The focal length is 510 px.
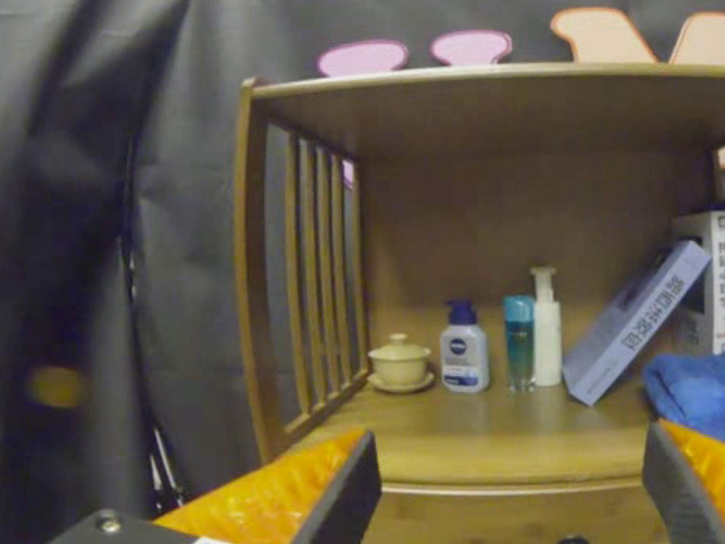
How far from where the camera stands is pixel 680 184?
0.656 m

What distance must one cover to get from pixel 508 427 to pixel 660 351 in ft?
1.044

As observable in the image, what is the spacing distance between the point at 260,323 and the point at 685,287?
0.464 m

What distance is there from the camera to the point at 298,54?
0.839m

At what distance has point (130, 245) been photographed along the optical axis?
78.4 centimetres

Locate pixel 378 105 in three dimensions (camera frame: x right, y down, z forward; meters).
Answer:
(0.009, -0.185, 0.483)

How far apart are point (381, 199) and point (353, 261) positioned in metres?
0.116

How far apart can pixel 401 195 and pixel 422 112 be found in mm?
273

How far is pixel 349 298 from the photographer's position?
0.766m

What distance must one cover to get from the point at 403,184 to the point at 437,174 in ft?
0.181

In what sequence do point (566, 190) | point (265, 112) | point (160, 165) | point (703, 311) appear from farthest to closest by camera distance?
point (160, 165), point (566, 190), point (703, 311), point (265, 112)

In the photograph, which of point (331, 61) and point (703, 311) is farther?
point (331, 61)

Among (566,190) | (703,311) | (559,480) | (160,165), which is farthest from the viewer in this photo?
(160,165)

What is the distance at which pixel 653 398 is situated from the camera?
455 mm

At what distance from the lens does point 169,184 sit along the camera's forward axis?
2.599 ft

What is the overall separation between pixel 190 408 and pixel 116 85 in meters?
0.600

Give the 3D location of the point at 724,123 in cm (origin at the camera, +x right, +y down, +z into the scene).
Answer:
(42.1, -20.6, 47.5)

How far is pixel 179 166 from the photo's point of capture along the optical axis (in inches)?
31.31

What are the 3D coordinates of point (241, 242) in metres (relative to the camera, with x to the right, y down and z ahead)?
(-0.107, -0.028, 0.442)

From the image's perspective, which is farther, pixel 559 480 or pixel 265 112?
pixel 265 112

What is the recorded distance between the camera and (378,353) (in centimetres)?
69.8

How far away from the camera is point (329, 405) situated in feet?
1.978

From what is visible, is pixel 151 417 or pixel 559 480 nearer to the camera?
pixel 559 480
